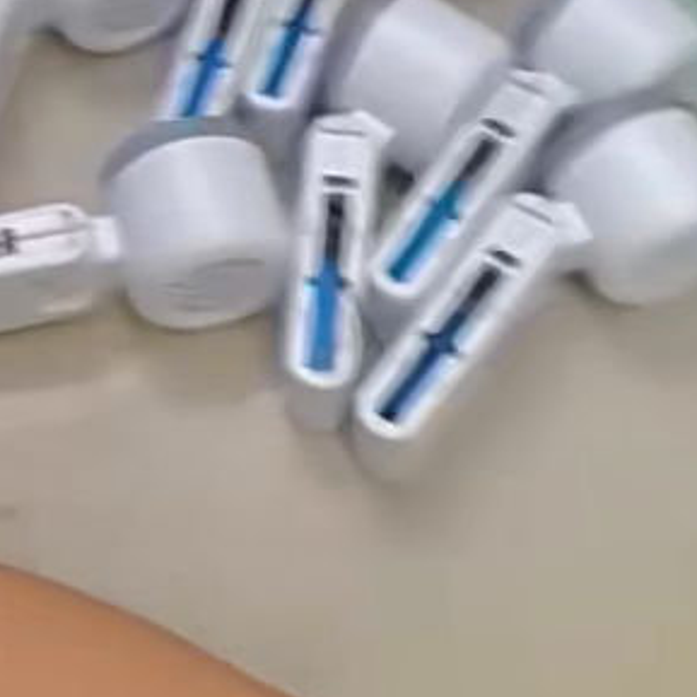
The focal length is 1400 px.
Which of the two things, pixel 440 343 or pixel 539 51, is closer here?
pixel 440 343

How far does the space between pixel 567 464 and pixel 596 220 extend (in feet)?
0.274

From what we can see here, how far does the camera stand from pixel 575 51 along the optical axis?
20.14 inches

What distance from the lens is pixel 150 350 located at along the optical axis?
0.481 m

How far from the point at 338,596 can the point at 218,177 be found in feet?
0.474

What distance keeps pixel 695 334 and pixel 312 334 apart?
0.451ft

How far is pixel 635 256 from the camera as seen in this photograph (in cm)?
49.4

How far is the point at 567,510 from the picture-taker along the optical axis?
477mm

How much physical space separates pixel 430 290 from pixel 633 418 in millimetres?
83

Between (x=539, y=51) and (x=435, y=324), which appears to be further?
(x=539, y=51)

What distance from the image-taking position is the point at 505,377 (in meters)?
0.489

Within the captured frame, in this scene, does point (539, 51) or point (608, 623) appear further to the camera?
point (539, 51)

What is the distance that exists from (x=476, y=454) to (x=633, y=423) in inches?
2.11

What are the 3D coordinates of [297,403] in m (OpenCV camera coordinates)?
(-0.017, 0.019, 0.479)

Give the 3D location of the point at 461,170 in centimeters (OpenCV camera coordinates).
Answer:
(3.8, -6.1, 48.6)

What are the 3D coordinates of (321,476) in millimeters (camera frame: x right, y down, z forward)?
(-9, 43, 471)

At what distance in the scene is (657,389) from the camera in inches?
19.30

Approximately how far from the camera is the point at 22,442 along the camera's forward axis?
1.495ft

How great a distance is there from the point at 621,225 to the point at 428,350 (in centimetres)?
8.7

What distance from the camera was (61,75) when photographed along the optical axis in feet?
1.741

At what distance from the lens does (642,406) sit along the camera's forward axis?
0.488 metres
